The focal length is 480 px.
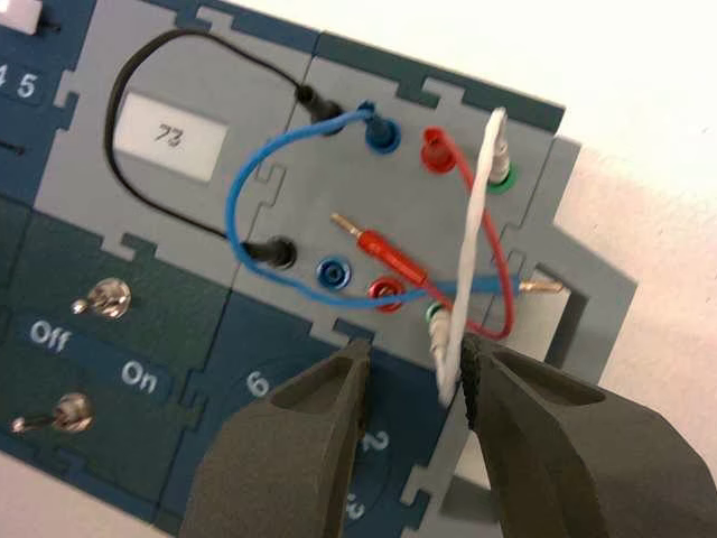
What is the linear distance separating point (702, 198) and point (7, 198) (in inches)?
13.17

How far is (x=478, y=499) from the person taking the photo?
7.39 inches

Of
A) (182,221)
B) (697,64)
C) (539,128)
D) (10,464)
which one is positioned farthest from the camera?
(10,464)

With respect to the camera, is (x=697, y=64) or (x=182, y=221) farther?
(x=697, y=64)

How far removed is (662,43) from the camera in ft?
0.78

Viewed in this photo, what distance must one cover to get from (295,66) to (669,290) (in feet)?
0.71

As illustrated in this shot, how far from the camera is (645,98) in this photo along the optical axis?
240 mm

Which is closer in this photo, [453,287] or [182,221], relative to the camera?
[453,287]

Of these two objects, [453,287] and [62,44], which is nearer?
[453,287]

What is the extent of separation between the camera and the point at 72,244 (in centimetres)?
21.3

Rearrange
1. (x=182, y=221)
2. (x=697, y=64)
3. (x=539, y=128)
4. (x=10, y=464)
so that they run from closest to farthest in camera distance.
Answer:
1. (x=539, y=128)
2. (x=182, y=221)
3. (x=697, y=64)
4. (x=10, y=464)

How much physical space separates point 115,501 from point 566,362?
0.20 meters

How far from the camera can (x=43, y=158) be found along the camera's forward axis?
215mm

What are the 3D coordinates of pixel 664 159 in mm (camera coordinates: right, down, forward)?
(161, -58, 239)

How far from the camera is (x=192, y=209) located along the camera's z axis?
0.20 m

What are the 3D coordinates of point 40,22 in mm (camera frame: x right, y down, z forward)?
(-137, -106, 214)

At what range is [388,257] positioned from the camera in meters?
0.17

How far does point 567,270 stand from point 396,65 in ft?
0.33

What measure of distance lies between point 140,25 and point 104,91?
1.24 inches

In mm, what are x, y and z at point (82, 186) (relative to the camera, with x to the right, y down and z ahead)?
(-118, -35, 211)

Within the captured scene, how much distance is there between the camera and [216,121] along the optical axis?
199 mm

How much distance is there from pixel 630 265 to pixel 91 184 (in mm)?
263

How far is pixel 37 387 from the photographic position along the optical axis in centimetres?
21.8
